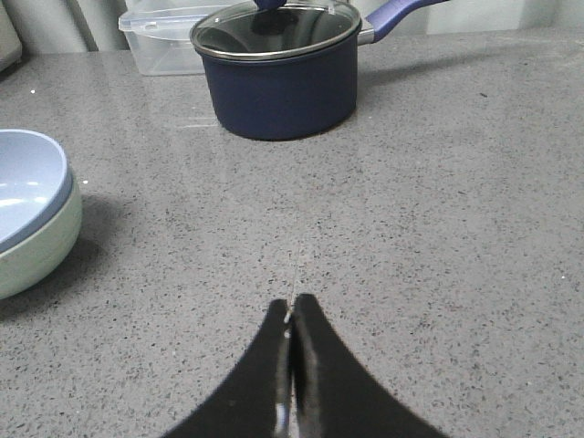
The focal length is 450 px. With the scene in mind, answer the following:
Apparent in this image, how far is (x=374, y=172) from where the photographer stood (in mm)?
394

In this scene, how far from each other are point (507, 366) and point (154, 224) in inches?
10.69

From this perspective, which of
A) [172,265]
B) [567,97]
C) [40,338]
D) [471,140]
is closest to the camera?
[40,338]

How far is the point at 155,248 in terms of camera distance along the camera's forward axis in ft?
1.141

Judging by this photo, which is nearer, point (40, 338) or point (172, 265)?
point (40, 338)

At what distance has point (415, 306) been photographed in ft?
0.928

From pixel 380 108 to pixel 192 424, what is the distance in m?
0.454

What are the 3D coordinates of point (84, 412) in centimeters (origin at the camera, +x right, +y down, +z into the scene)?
(-11.3, 11.3, 25.1)

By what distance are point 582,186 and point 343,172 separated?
18.6cm

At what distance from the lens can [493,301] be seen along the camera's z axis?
0.918 ft

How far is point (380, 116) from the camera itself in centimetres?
46.8

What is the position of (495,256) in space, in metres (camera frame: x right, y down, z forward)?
(0.140, 0.033, 0.307)

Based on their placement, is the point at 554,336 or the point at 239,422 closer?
the point at 239,422

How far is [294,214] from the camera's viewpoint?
361 millimetres

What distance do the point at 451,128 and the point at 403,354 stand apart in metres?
0.257

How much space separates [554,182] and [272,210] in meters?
0.225

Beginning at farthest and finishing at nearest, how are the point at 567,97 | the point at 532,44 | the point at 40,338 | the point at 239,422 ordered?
the point at 532,44 → the point at 567,97 → the point at 40,338 → the point at 239,422

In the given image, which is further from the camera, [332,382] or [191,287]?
[191,287]

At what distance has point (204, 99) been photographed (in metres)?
0.540

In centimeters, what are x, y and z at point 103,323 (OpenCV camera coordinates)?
(-12.2, 7.6, 29.8)

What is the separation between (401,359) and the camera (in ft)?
0.840

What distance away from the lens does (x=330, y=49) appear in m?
0.403

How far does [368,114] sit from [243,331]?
28.4 centimetres
